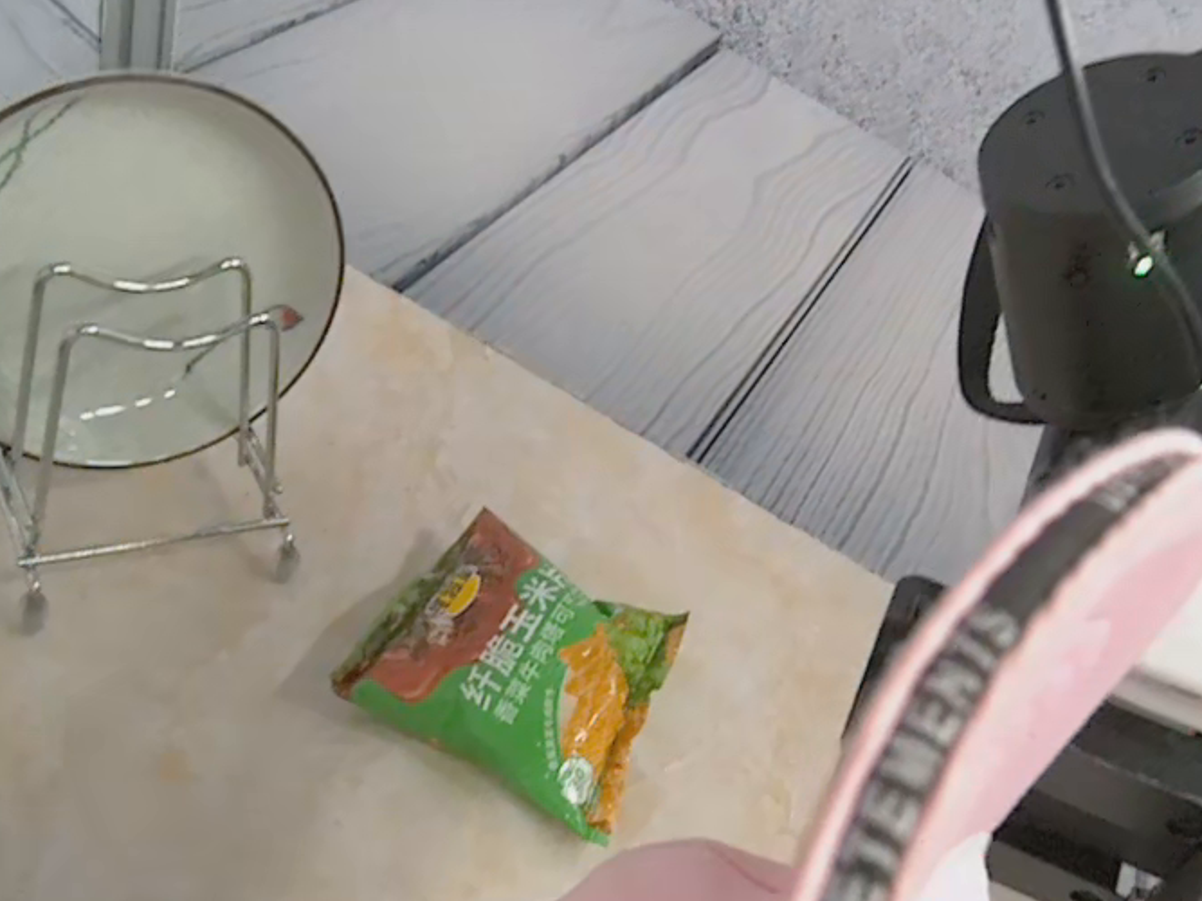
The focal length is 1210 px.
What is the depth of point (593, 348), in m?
0.77
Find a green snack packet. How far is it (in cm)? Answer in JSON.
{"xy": [496, 660], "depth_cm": 54.9}
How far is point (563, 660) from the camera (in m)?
0.56
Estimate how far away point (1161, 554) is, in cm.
10.1
